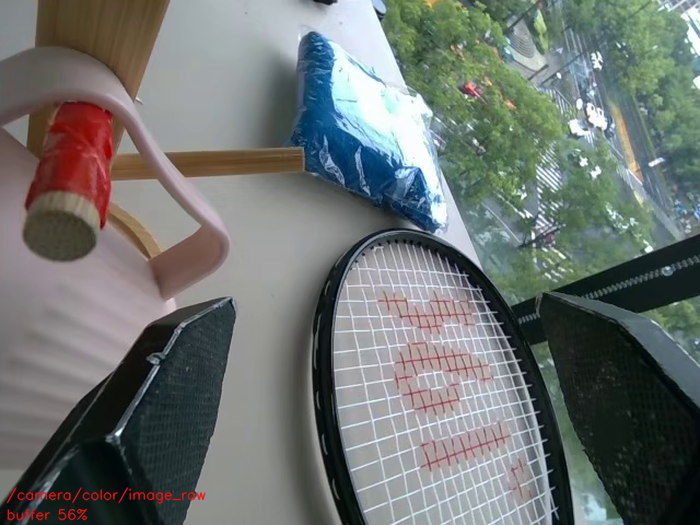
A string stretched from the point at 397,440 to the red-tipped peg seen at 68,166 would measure 23.5 cm.
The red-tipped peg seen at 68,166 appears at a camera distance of 7.5 cm.
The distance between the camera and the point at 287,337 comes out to 25.6 cm.
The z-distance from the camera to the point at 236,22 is 38.1 cm.
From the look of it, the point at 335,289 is 26.1 cm from the camera.
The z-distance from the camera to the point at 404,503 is 24.0 cm.
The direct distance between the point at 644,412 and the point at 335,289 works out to 20.2 cm.
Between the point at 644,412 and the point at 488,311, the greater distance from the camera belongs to the point at 488,311.
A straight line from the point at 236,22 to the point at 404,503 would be 39.9 cm long.
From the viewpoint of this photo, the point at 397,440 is 25.8 cm away.
